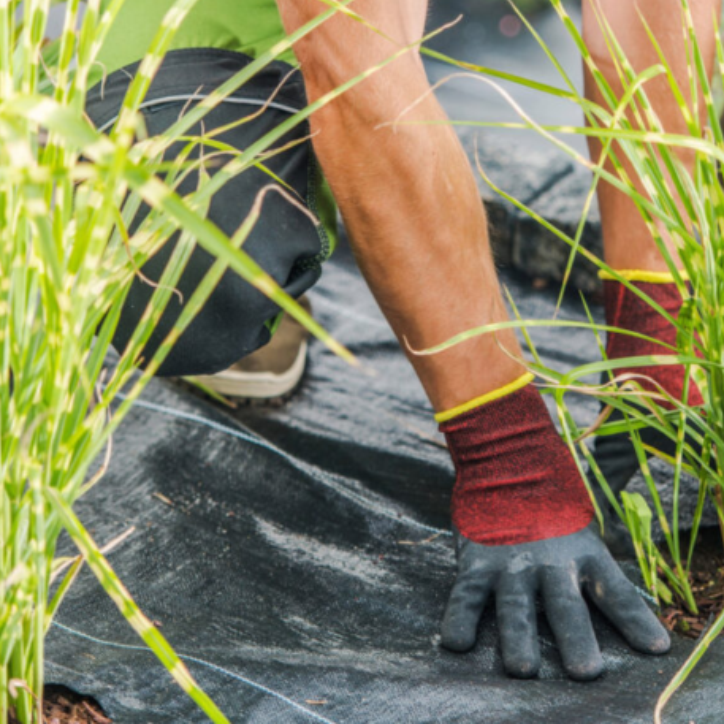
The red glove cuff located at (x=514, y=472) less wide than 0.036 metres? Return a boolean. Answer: False
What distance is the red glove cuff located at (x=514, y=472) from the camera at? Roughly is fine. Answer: 0.89 metres.
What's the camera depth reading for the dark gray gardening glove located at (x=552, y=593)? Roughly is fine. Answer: 0.85 metres.
